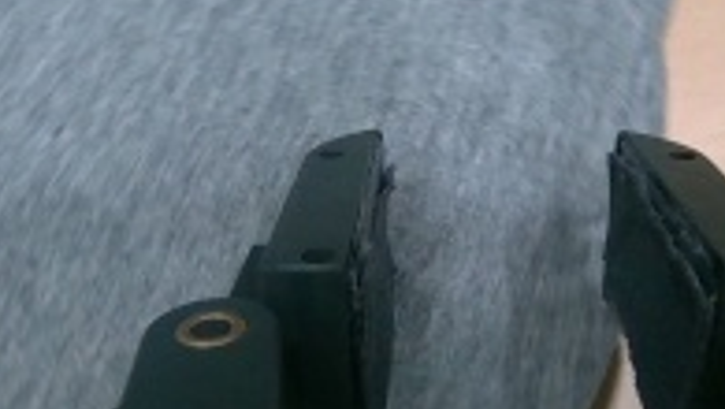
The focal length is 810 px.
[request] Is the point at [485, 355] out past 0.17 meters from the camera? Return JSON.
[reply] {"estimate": false}
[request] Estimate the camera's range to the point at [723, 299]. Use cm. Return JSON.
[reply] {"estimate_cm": 7.1}
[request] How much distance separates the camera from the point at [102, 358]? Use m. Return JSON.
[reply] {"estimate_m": 0.138}
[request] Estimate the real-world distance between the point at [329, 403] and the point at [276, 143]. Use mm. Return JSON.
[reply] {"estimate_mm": 81}
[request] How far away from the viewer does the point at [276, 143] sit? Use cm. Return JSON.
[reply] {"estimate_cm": 15.5}
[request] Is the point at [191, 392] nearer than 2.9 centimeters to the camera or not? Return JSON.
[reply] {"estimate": false}
